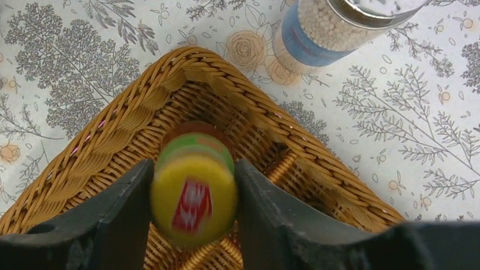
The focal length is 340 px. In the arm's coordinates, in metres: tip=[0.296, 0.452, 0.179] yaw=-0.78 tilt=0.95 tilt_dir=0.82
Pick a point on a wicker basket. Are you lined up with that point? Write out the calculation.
Wicker basket: pixel (192, 87)
Going straight down, the gripper lands at: (192, 166)
Gap right in the picture ≈ -0.009 m
Gap up in the picture ≈ 0.063 m
Picture right, in the arm's axes = (cos(yaw), sin(yaw)) = (cos(-0.78), sin(-0.78)) = (0.711, -0.703)
Picture up, in the arm's axes = (-sin(yaw), cos(yaw)) = (0.703, 0.711)
Move = gap right × picture right + gap up × picture up = -0.009 × (0.711, -0.703) + 0.063 × (0.703, 0.711) = (0.038, 0.051) m
Target = tip + move = (0.296, 0.452) + (0.038, 0.051) = (0.334, 0.503) m
Distance to move = √(0.038² + 0.051²) = 0.064 m
Lined up (within 0.02 m)? 0.064 ≥ 0.02, so no
